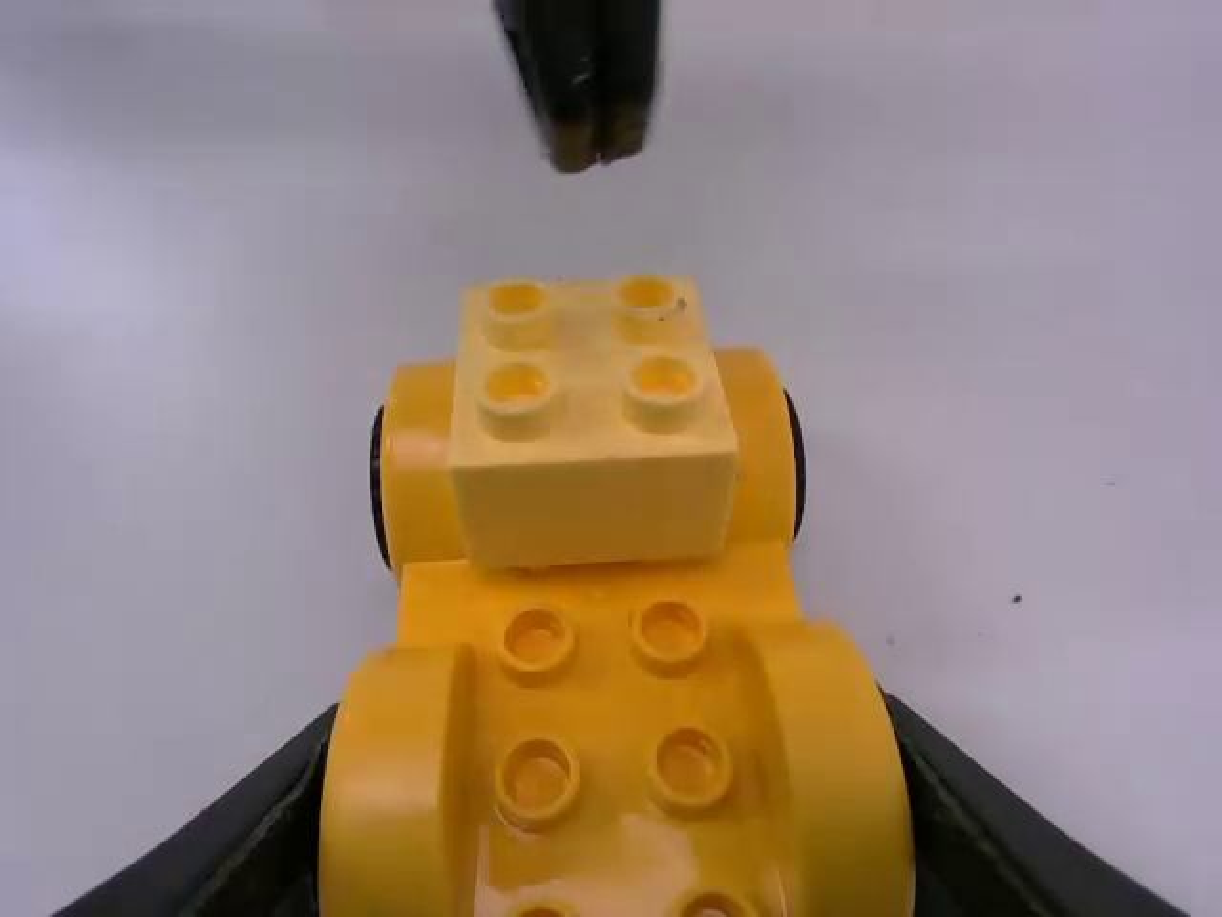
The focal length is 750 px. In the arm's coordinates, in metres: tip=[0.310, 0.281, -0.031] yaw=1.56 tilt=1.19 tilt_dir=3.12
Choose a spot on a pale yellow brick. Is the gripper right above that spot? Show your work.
Pale yellow brick: pixel (594, 461)
Going straight down, the gripper lands at: (618, 741)
Gap right in the picture ≈ -0.003 m
Gap up in the picture ≈ 0.019 m
Picture right, in the arm's axes = (cos(yaw), sin(yaw)) = (cos(1.56), sin(1.56)) = (0.011, 1.000)
Picture up, in the arm's axes = (-sin(yaw), cos(yaw)) = (-1.000, 0.011)
Move = gap right × picture right + gap up × picture up = -0.003 × (0.011, 1.000) + 0.019 × (-1.000, 0.011) = (-0.019, -0.003) m
Target = tip + move = (0.310, 0.281) + (-0.019, -0.003) = (0.291, 0.278) m
Distance to move = √((-0.019)² + (-0.003)²) = 0.019 m
Lined up (within 0.02 m)? 0.019 < 0.02, so yes
